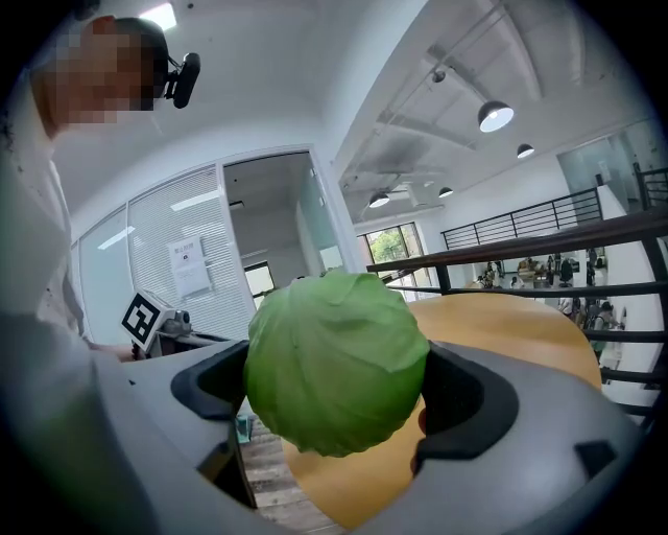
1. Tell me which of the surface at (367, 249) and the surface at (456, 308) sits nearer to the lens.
The surface at (456, 308).
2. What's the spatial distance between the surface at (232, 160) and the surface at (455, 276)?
Approximately 23.9 ft.
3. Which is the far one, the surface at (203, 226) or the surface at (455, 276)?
The surface at (455, 276).
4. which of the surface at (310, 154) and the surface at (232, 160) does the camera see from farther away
The surface at (310, 154).
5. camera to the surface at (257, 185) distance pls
Approximately 10.3 ft.
